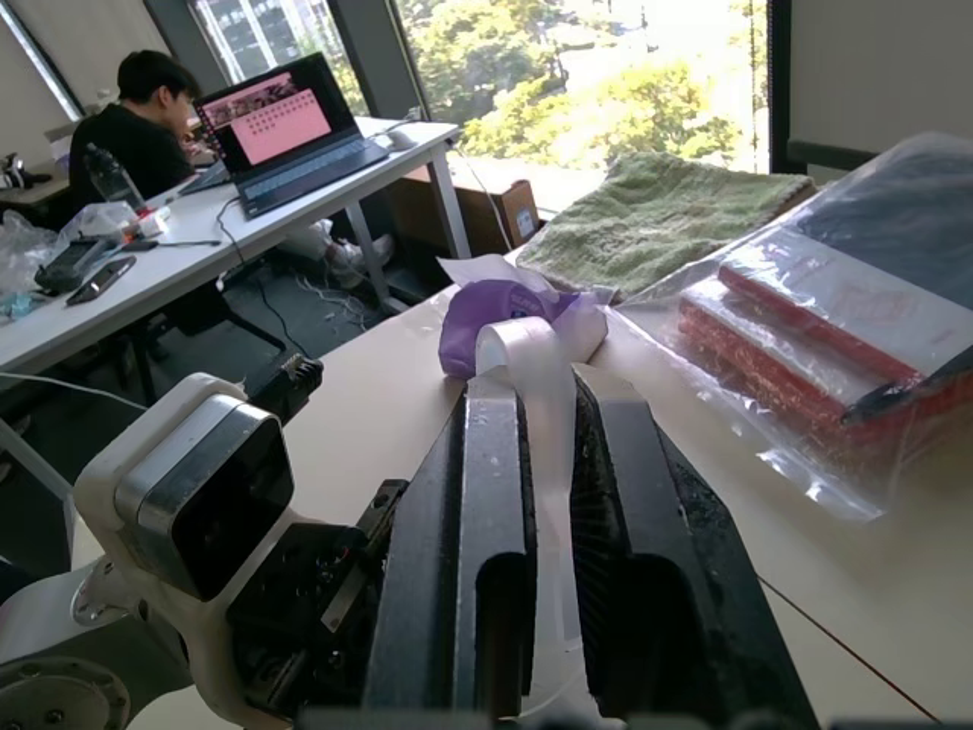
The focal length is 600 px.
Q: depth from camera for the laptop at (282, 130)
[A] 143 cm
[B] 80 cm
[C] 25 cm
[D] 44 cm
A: [A]
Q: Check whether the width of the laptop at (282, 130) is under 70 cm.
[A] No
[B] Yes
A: [B]
